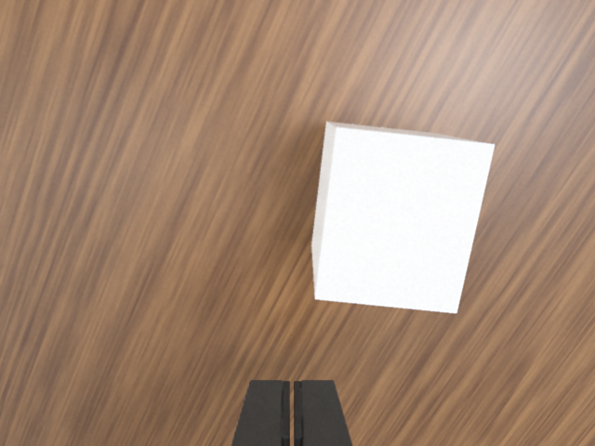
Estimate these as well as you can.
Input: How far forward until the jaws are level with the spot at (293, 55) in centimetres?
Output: 2 cm
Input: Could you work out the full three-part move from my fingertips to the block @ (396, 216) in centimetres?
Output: right by 2 cm, then up by 5 cm, then back by 1 cm
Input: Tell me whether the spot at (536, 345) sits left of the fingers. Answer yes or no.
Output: no
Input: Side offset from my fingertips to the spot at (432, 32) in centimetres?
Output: right by 3 cm
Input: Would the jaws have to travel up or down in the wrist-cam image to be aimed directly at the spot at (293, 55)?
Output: up
